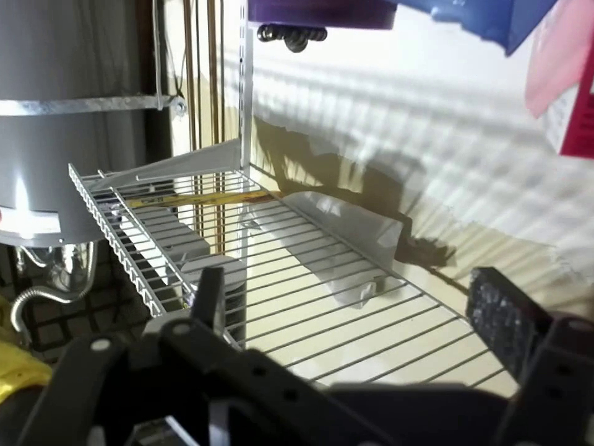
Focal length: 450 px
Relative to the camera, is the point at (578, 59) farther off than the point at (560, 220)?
No.
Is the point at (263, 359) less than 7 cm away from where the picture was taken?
No.
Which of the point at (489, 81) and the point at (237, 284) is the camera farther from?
The point at (237, 284).
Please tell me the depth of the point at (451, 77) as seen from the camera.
About 50.9 cm.
